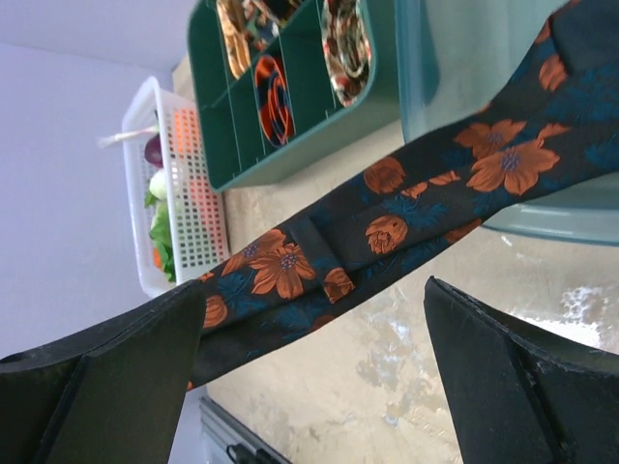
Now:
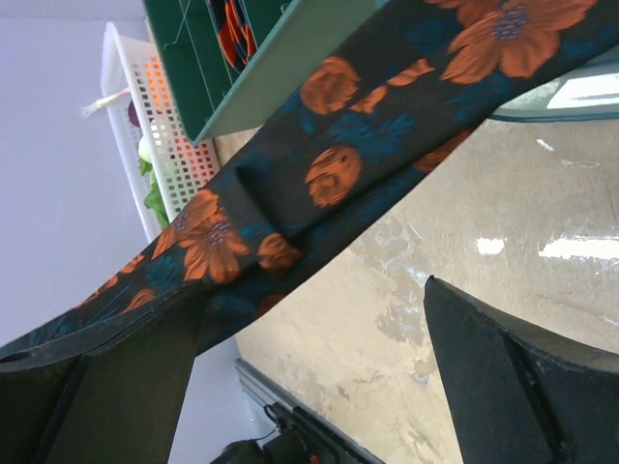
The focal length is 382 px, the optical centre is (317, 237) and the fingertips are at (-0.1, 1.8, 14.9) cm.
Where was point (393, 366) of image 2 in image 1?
[366, 409]
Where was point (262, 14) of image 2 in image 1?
[304, 108]
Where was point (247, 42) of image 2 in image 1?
[283, 122]
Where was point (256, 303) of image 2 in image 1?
[312, 320]
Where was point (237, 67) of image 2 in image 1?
[272, 140]
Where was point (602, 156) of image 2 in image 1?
[543, 255]
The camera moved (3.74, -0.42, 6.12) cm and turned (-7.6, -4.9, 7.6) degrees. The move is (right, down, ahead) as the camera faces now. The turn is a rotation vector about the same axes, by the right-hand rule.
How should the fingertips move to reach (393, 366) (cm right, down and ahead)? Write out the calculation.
In image 1: (366, 409)
Lens distortion: small
Without the rotation = (366, 409) rotated by (7.6, 4.9, -7.6) degrees = (415, 344)
Parallax in x = 415 − 393 = 22 px
Pixels from centre = 415 − 317 = 98 px
Depth = (focal length × move right − pixels from centre × move ahead) / parallax = (382 × 3.74 − 98 × 6.12) / 22 = (1428.68 − 599.76) / 22 = 828.92 / 22 = 37.7 cm
Right of the camera = (x − centre x) × depth / focal length = (393 − 317) × 37.7 / 382 = 7.5 cm
Down from the camera = (y − centre y) × depth / focal length = (366 − 237) × 37.7 / 382 = 12.7 cm
From the fingertips = (right, down, depth) − fingertips = (7.5, 12.7, 37.7) − (-0.1, 1.8, 14.9) = (7.6, 10.9, 22.8) cm
If I closed now, would that point be between the fingertips? no
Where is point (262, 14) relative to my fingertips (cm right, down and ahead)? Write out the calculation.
In image 1: (304, 108)
Lens distortion: small
Without the rotation = (304, 108) rotated by (7.6, 4.9, -7.6) degrees = (315, 50)
Parallax in x = 315 − 262 = 53 px
Pixels from centre = 315 − 317 = -2 px
Depth = (focal length × move right − pixels from centre × move ahead) / parallax = (382 × 3.74 − (-2) × 6.12) / 53 = (1428.68 − (-12.24)) / 53 = 1440.92 / 53 = 27.2 cm
Right of the camera ≈ -3.9 cm
Down from the camera ≈ -16.1 cm
From the fingertips = (right, down, depth) − fingertips = (-3.9, -16.1, 27.2) − (-0.1, 1.8, 14.9) = (-3.8, -17.9, 12.3) cm
If I closed now, would that point be between the fingertips? no
